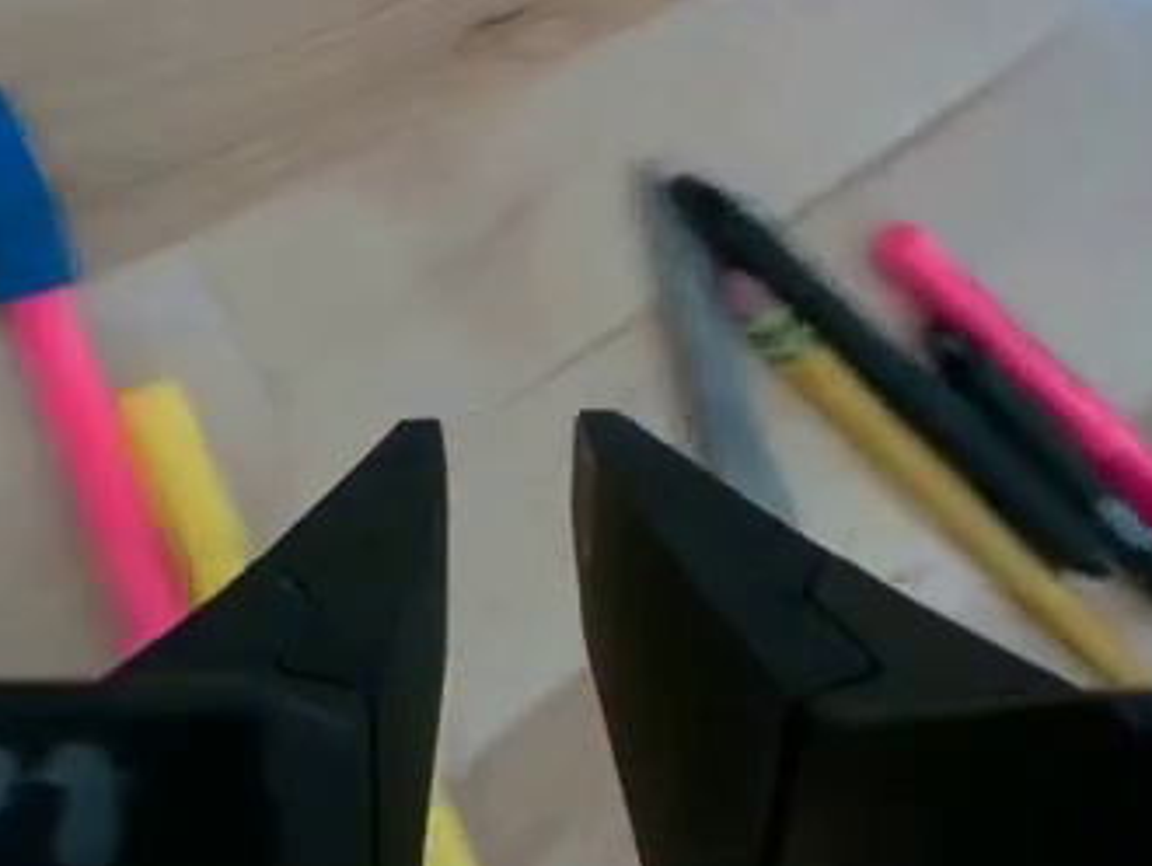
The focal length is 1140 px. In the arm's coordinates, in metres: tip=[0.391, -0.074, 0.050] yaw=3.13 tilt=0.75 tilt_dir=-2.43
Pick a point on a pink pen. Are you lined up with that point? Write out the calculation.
Pink pen: at (47, 382)
Going straight down, the gripper lands at: (265, 452)
Error right in the image ≈ -0.031 m
Error up in the image ≈ 0.010 m
Image right, in the arm's axes = (cos(yaw), sin(yaw)) = (cos(3.13), sin(3.13)) = (-1.000, 0.012)
Image up, in the arm's axes = (-sin(yaw), cos(yaw)) = (-0.012, -1.000)
Move = error right × image right + error up × image up = -0.031 × (-1.000, 0.012) + 0.010 × (-0.012, -1.000) = (0.031, -0.010) m
Target = tip + move = (0.391, -0.074) + (0.031, -0.010) = (0.422, -0.084) m
Distance to move = √(0.031² + (-0.010)²) = 0.033 m
Lined up (within 0.02 m)? 0.033 ≥ 0.02, so no
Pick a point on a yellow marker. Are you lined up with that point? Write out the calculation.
Yellow marker: at (186, 483)
Going straight down, the gripper lands at: (265, 452)
Error right in the image ≈ -0.013 m
Error up in the image ≈ -0.003 m
Image right, in the arm's axes = (cos(yaw), sin(yaw)) = (cos(3.13), sin(3.13)) = (-1.000, 0.012)
Image up, in the arm's axes = (-sin(yaw), cos(yaw)) = (-0.012, -1.000)
Move = error right × image right + error up × image up = -0.013 × (-1.000, 0.012) + (-0.003) × (-0.012, -1.000) = (0.013, 0.003) m
Target = tip + move = (0.391, -0.074) + (0.013, 0.003) = (0.404, -0.071) m
Distance to move = √(0.013² + 0.003²) = 0.013 m
Lined up (within 0.02 m)? 0.013 < 0.02, so yes
